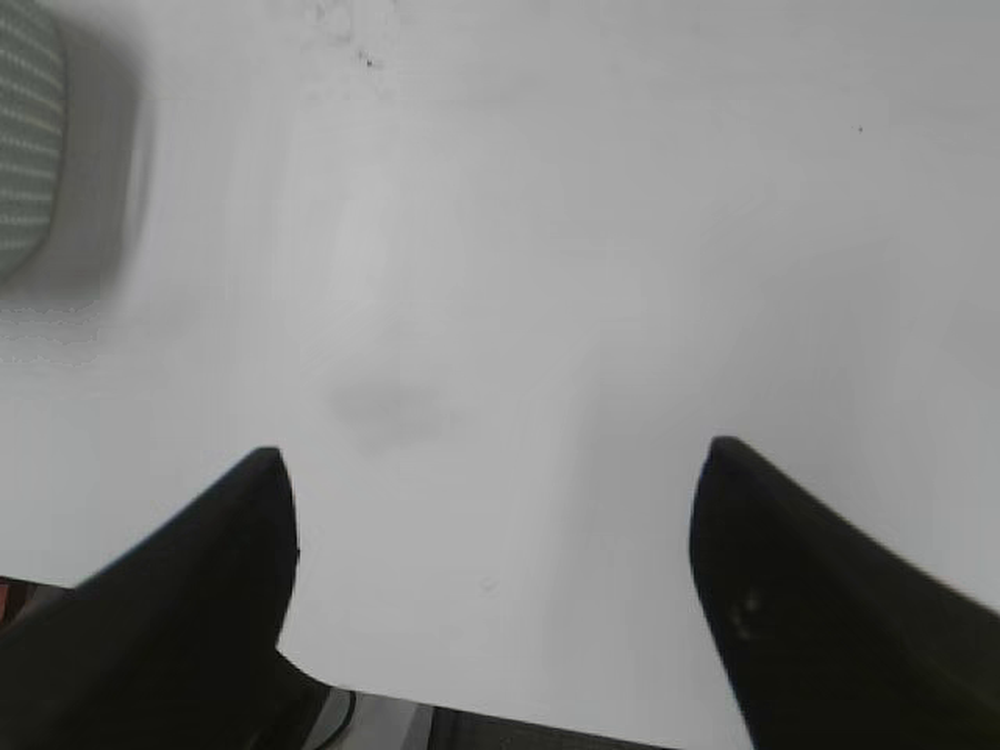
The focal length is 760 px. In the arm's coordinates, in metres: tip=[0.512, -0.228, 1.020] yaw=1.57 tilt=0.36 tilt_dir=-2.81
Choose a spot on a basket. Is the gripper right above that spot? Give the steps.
Basket: pixel (25, 141)
Where the gripper would land: (548, 356)
Offset right in the picture ≈ -0.223 m
Offset up in the picture ≈ 0.095 m
Picture right, in the arm's axes = (cos(yaw), sin(yaw)) = (cos(1.57), sin(1.57)) = (0.001, 1.000)
Picture up, in the arm's axes = (-sin(yaw), cos(yaw)) = (-1.000, 0.001)
Move = offset right × picture right + offset up × picture up = -0.223 × (0.001, 1.000) + 0.095 × (-1.000, 0.001) = (-0.095, -0.223) m
Target = tip + move = (0.512, -0.228) + (-0.095, -0.223) = (0.417, -0.451) m
Distance to move = √((-0.095)² + (-0.223)²) = 0.242 m
Lined up (within 0.02 m)? 0.242 ≥ 0.02, so no
